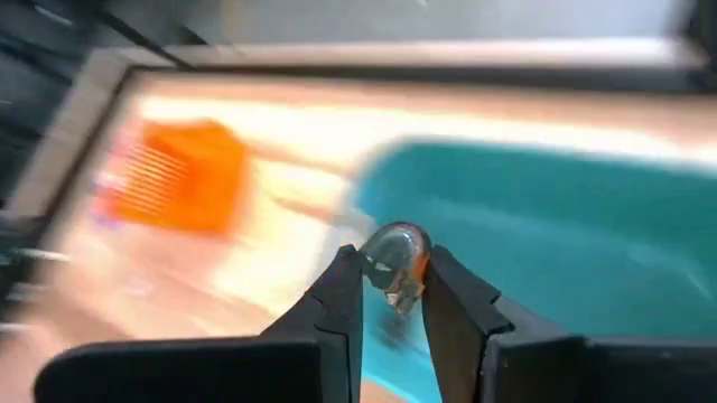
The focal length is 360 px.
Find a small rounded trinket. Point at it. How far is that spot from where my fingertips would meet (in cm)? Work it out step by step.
Where the fingertips would meet: at (400, 262), depth ≈ 10.9 cm
Small rounded trinket: at (394, 260), depth ≈ 10.3 cm
Forward = object depth − fingertip depth = 10.3 − 10.9 = -0.6 cm
Right of the fingertips ≈ -0.2 cm
Down from the fingertips ≈ -0.2 cm
Straight-line distance = √(forward² + right² + down²) = √((-0.6)² + (-0.2)² + (-0.2)²) = 0.7 cm
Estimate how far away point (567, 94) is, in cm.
26.2
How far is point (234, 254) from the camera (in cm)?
36.4
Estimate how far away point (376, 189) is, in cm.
30.6
